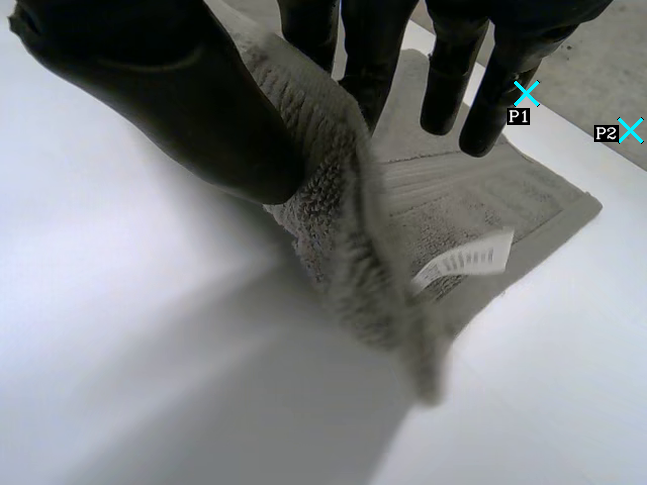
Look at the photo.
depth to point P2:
54.5cm.
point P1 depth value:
61.2cm.
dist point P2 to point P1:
14.9cm.
